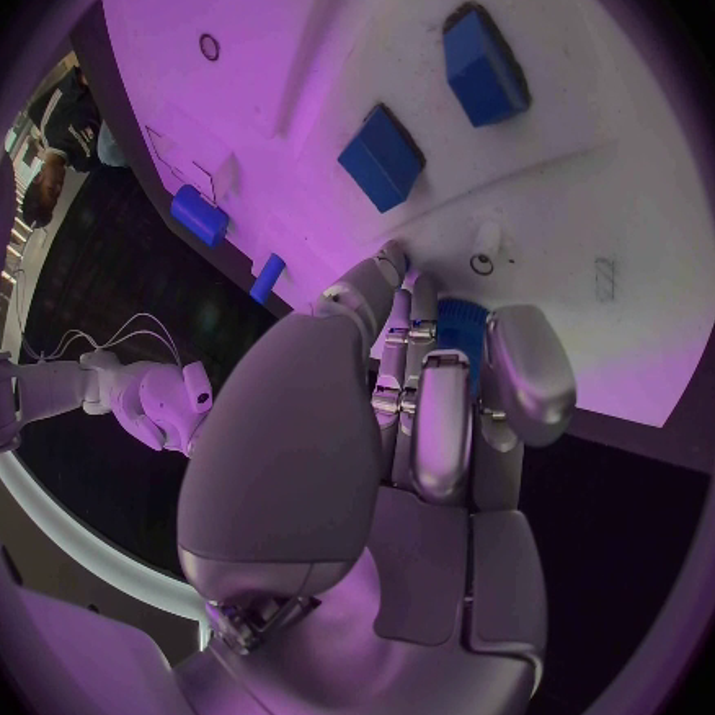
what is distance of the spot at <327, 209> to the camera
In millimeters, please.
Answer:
The camera is 108 mm from the spot at <327, 209>.
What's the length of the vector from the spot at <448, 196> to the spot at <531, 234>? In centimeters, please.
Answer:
Close to 3.6 cm.
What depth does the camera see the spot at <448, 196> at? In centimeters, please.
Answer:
Roughly 7.1 cm.
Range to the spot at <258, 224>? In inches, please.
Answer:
Looks like 6.8 in.
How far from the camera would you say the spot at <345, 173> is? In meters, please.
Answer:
Its depth is about 0.084 m.
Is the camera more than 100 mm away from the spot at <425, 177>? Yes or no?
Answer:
no
